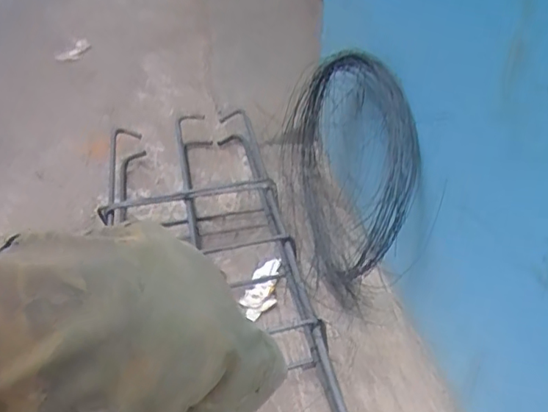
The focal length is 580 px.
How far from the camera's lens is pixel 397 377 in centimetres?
64.0

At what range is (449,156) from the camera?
0.697 meters

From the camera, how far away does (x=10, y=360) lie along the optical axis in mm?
290

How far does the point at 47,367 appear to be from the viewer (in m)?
0.286

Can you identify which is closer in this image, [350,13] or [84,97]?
[350,13]

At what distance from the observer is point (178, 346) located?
0.980ft

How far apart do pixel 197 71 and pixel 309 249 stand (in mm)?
582

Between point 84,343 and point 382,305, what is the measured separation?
0.460 meters

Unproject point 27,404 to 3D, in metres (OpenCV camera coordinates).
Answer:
(-0.122, 0.098, 0.288)

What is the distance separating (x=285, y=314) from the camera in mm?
710

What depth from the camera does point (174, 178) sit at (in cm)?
93.9

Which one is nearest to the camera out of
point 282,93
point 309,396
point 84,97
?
point 309,396

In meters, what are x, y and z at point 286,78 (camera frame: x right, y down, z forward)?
(0.019, -0.186, 0.846)

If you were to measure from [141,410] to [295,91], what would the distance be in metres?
0.578

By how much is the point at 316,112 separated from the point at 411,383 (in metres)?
0.358

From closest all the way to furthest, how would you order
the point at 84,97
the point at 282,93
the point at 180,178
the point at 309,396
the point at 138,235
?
the point at 138,235, the point at 309,396, the point at 282,93, the point at 180,178, the point at 84,97

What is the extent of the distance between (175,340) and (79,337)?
0.047 metres

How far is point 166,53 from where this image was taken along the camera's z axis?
133.5cm

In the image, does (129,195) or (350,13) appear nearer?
(350,13)

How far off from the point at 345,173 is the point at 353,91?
14.8cm

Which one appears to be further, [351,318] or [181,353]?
[351,318]

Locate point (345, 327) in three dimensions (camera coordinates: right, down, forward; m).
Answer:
(0.085, 0.143, 0.688)

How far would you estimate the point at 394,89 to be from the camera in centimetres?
60.9
